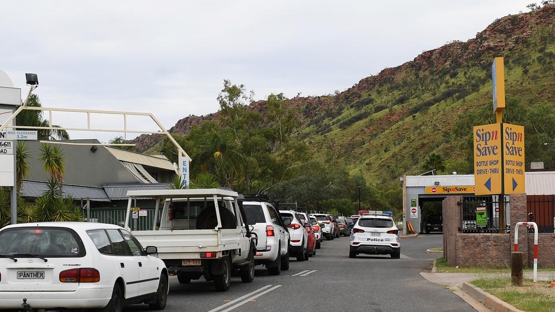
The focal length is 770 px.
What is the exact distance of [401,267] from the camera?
23873 mm

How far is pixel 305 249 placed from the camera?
1082 inches

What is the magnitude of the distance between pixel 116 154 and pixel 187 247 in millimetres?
41709

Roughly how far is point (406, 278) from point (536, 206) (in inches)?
1059

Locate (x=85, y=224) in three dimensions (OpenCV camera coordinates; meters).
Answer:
(-2.80, 1.01, 11.18)

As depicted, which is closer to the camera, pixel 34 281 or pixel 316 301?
pixel 34 281

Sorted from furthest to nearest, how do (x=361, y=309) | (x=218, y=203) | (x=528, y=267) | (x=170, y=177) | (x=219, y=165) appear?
1. (x=170, y=177)
2. (x=219, y=165)
3. (x=528, y=267)
4. (x=218, y=203)
5. (x=361, y=309)

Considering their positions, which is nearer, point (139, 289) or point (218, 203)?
point (139, 289)

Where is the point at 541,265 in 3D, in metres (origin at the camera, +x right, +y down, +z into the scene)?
(7.30, 3.04, 21.26)

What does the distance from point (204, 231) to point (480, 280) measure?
20.3 feet

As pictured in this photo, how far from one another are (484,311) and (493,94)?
11.3 m

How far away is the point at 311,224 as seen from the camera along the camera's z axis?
3324 centimetres

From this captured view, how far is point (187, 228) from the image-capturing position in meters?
17.4

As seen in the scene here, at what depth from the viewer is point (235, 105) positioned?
72.5 m

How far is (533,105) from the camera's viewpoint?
78.8 metres

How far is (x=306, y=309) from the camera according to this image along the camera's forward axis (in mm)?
12958

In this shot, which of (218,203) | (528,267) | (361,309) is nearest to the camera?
(361,309)

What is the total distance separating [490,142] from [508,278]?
5804 mm

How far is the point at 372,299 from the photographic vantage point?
14.5 meters

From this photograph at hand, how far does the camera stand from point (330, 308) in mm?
13142

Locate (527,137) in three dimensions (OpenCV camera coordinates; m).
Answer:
(22.98, -1.74, 70.87)

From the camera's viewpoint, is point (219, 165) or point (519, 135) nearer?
point (519, 135)

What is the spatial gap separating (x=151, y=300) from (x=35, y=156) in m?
42.7
